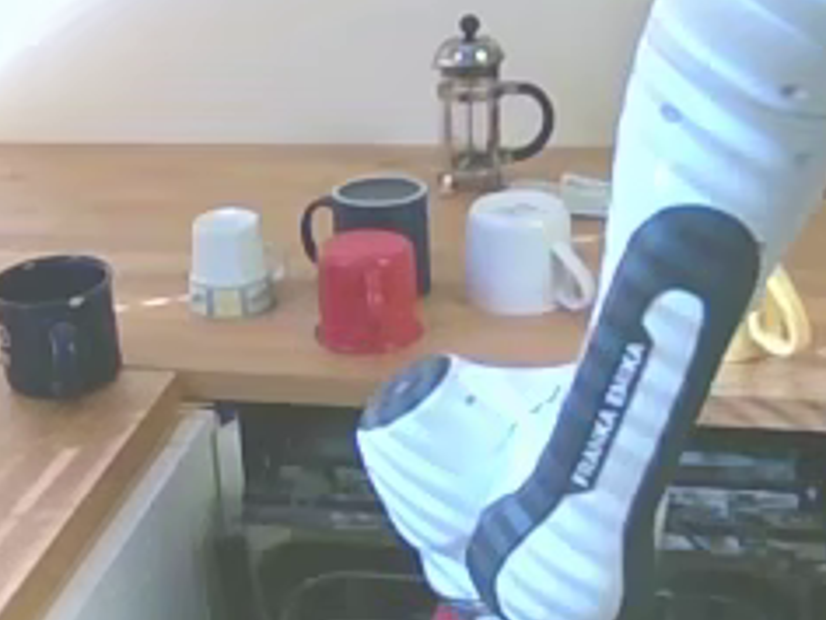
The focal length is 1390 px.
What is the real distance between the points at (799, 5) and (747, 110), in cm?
5.0
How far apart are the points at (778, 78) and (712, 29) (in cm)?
3.6
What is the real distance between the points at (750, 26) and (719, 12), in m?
0.015
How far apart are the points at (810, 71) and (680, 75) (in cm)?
5.5
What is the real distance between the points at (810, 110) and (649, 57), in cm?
7.5
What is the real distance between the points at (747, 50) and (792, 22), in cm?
2.1
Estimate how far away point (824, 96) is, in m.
0.611
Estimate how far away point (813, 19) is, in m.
0.591
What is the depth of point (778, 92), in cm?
60.9
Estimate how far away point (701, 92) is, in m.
0.622
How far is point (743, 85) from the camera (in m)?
0.611
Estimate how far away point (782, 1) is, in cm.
59.0
